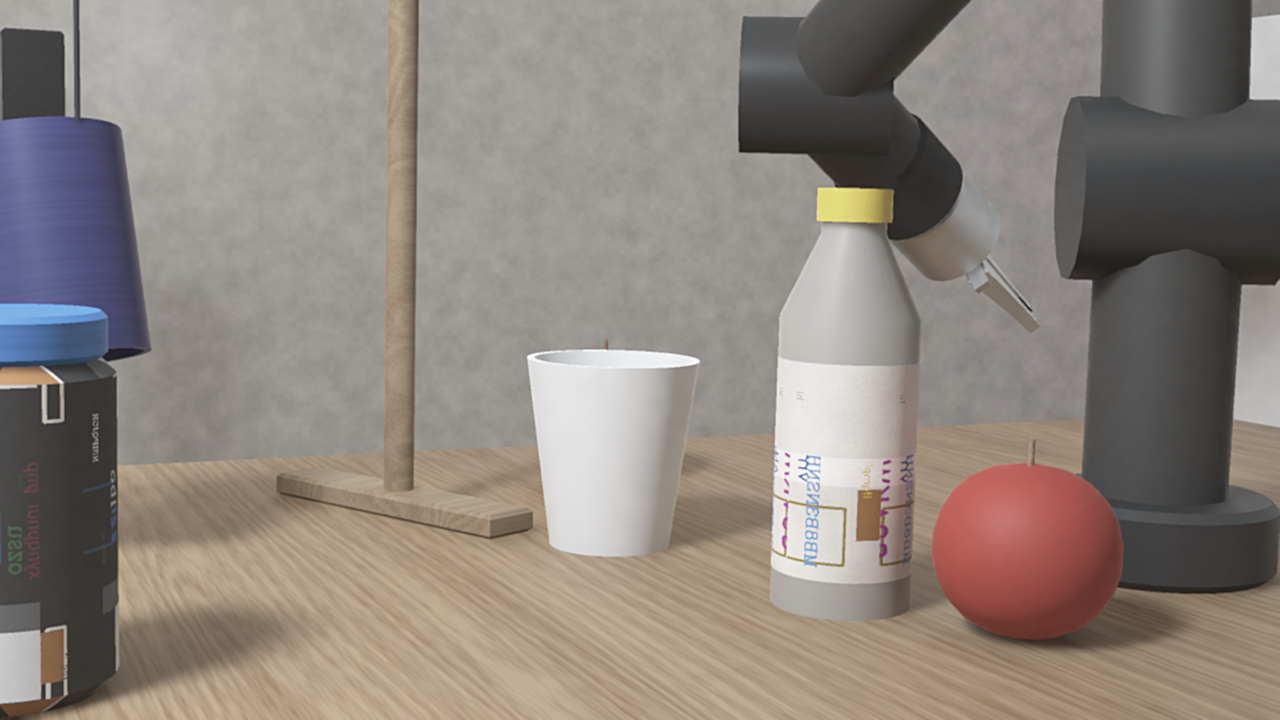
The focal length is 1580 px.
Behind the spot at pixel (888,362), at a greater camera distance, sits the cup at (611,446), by 96 mm.
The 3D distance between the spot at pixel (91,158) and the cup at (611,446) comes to 253 mm.
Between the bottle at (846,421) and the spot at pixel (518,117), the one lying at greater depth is the spot at pixel (518,117).
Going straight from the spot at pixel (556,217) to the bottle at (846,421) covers 3309 mm.
